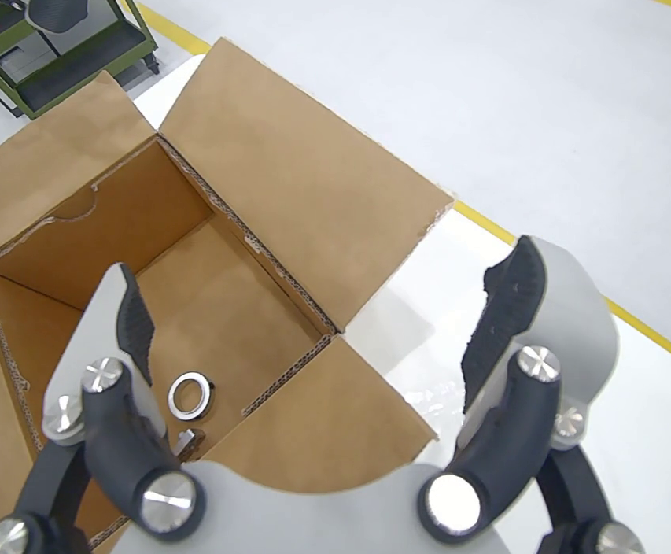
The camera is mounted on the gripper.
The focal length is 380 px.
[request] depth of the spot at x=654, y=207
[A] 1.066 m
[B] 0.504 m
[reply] [A]
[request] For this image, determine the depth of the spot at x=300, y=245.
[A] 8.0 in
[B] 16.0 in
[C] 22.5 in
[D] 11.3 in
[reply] [D]
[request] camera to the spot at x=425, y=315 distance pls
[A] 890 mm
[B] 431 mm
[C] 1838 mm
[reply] [B]
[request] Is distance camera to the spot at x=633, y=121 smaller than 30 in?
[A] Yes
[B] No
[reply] [B]
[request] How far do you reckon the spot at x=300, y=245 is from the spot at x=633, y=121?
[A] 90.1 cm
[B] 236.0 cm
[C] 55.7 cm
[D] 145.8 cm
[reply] [D]
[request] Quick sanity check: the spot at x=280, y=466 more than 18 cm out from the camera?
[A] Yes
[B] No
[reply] [A]
